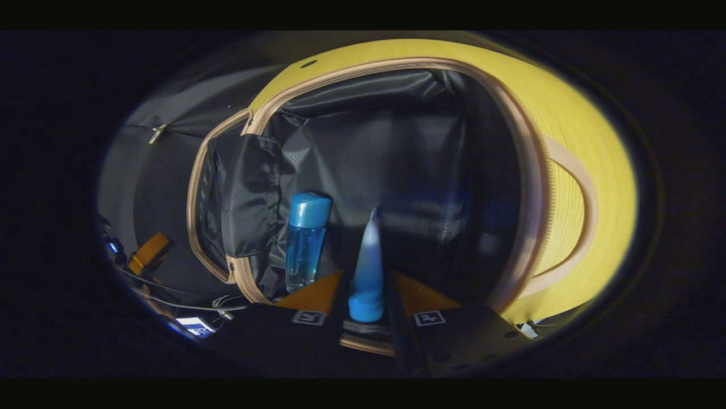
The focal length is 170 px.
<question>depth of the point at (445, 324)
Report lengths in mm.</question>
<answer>61mm or so.</answer>
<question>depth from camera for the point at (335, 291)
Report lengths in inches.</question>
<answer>Approximately 4.4in.</answer>
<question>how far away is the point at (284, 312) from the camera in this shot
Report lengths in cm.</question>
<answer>I'd estimate 7.2cm.</answer>
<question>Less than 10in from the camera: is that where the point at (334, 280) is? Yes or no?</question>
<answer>Yes.</answer>
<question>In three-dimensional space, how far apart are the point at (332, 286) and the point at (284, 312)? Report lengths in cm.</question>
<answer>Just about 5.1cm.</answer>
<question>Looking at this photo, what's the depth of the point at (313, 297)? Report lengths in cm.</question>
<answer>Roughly 10.0cm.</answer>
